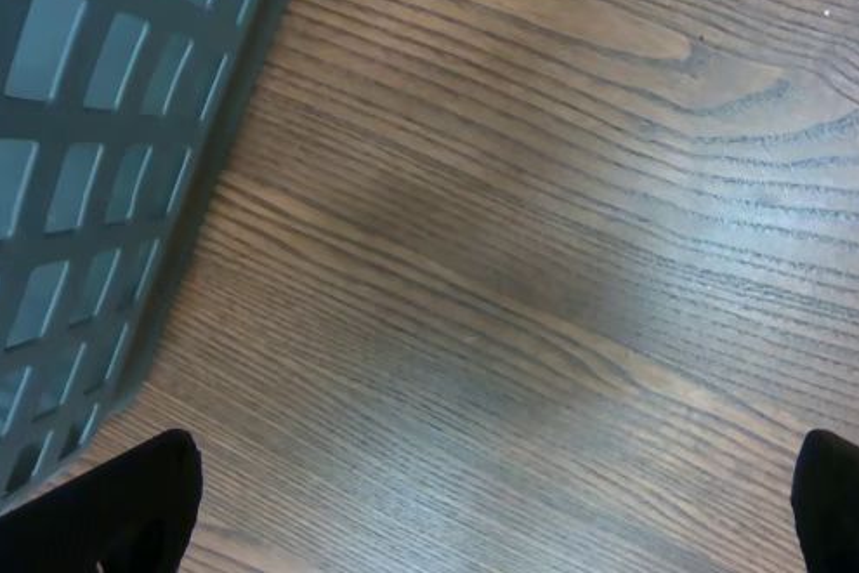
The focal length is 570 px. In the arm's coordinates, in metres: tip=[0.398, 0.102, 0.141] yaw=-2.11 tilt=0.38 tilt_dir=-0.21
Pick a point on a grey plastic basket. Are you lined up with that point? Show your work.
Grey plastic basket: pixel (98, 44)
Going straight down, the gripper lands at: (531, 307)
Offset right in the image ~ -0.106 m
Offset up in the image ~ 0.083 m
Image right, in the arm's axes = (cos(yaw), sin(yaw)) = (cos(-2.11), sin(-2.11)) = (-0.513, -0.858)
Image up, in the arm's axes = (-sin(yaw), cos(yaw)) = (0.858, -0.513)
Move = offset right * image right + offset up * image up = -0.106 * (-0.513, -0.858) + 0.083 * (0.858, -0.513) = (0.126, 0.048) m
Target = tip + move = (0.398, 0.102) + (0.126, 0.048) = (0.524, 0.150) m
Length of the move = sqrt(0.126**2 + 0.048**2) = 0.135 m
Lined up (within 0.02 m)? 0.135 >= 0.02, so no
